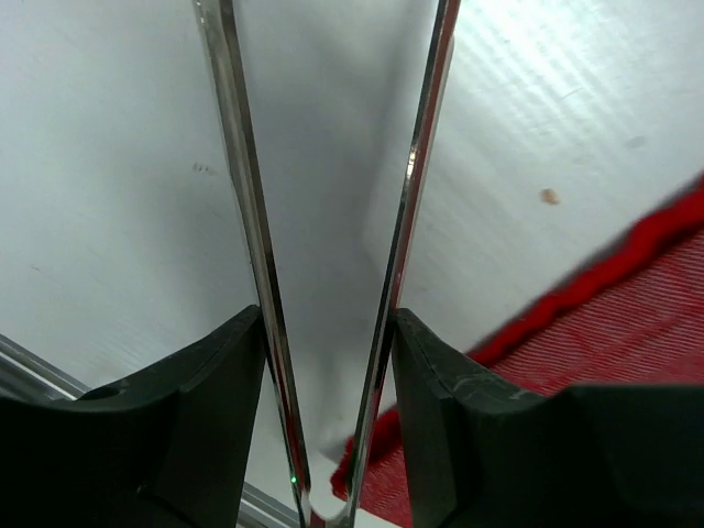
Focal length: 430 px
Input: From the camera, how far is point <509, 102>? (Unit: metres) Tell me briefly.
Output: 0.134 m.
Input: From the camera, how far is point <365, 210>? (Unit: metres) Tell me briefly.
Output: It's roughly 0.155 m from the lens.
Input: Point <228, 504> is it farther from camera than point <524, 131>?
Output: no
Input: Taking 0.2 m as the threshold, is point <234, 458> beyond it from the camera?
Output: no
